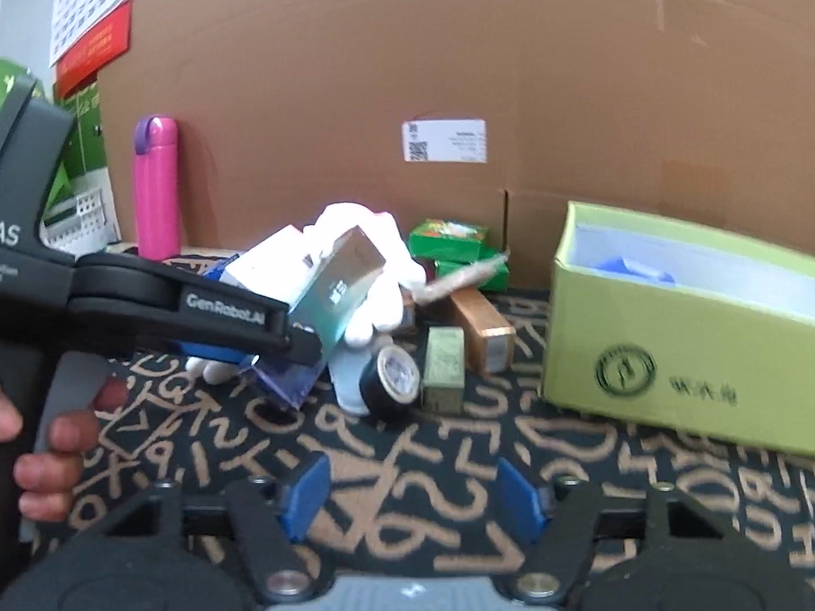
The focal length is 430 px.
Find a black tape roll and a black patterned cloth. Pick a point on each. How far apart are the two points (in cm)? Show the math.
Black tape roll: at (389, 381), depth ≈ 22.8 cm
Black patterned cloth: at (408, 506), depth ≈ 18.7 cm
Offset in the image plane ≈ 5.6 cm
Depth offset = 22.8 - 18.7 = 4.1 cm
Straight-line distance = sqrt(offset in the image plane^2 + depth offset^2) = sqrt(5.6^2 + 4.1^2) = 6.9 cm
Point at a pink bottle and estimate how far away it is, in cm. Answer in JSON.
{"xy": [156, 133], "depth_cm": 41.8}
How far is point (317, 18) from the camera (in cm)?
32.5
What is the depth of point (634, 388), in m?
0.22
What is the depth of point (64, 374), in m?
0.12
